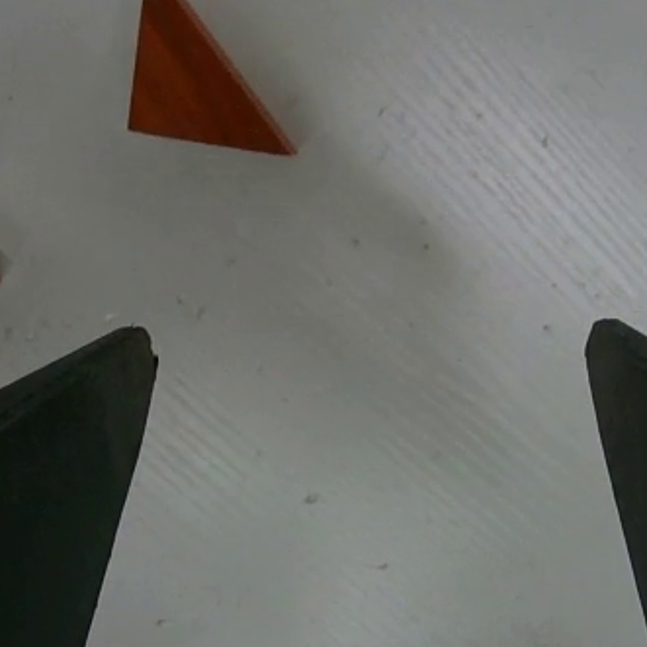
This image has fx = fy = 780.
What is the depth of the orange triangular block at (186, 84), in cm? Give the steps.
Actual span ≈ 3.0 cm
Opposite edges: (129, 127), (225, 57)
Apparent span = √((225 − 129)² + (127 − 57)²) = 119 px
Depth = focal length × actual span / apparent span = 780 × 3.0 / 119 = 19.7 cm
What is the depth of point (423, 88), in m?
0.226
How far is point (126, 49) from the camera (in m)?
0.220
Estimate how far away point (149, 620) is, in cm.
24.4
